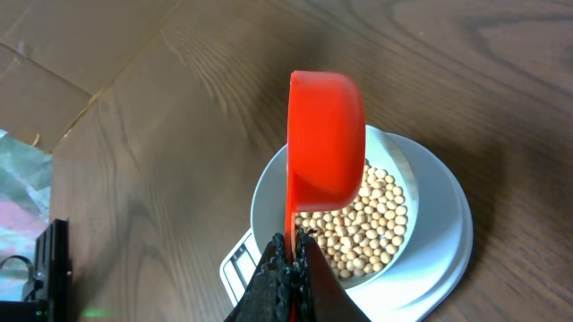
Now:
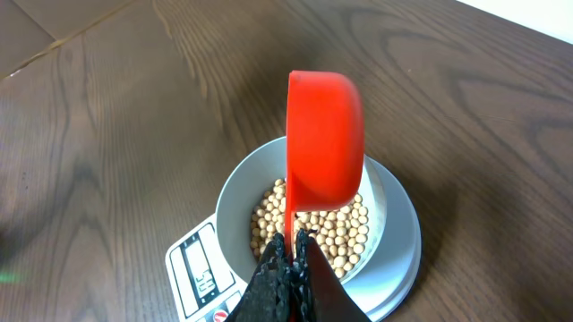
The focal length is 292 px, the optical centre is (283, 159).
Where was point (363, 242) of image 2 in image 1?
[403, 223]
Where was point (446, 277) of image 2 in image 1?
[507, 243]
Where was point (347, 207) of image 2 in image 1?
[379, 191]
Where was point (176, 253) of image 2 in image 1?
[229, 266]
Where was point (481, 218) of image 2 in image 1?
[535, 171]
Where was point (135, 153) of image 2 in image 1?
[176, 180]
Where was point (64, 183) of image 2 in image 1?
[123, 221]
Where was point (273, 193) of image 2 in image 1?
hidden
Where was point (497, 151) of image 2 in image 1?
[539, 94]
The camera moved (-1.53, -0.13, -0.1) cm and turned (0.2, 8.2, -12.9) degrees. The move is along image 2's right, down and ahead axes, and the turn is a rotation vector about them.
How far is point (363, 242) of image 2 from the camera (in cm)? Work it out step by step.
Match in image 1: (403, 223)
Lens distortion: small
Corrected for the turn = (403, 223) rotated by (-0.2, -8.2, 12.9) degrees = (341, 241)
Disparity in x = 341 - 363 = -22 px
Pixels from centre = 341 - 283 = 58 px
Depth = (focal length · move right - pixels from centre · move ahead) / disparity = (292 · (-1.53) - 58 · (-0.1)) / (-22) = (-446.76 - (-5.8)) / (-22) = -440.96 / (-22) = 20.0 cm
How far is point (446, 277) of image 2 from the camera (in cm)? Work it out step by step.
Match in image 1: (507, 243)
Lens distortion: small
Corrected for the turn = (507, 243) rotated by (-0.2, -8.2, 12.9) degrees = (426, 276)
Disparity in x = 426 - 446 = -20 px
Pixels from centre = 426 - 283 = 143 px
Depth = (focal length · move right - pixels from centre · move ahead) / disparity = (292 · (-1.53) - 143 · (-0.1)) / (-20) = (-446.76 - (-14.3)) / (-20) = -432.46 / (-20) = 21.6 cm
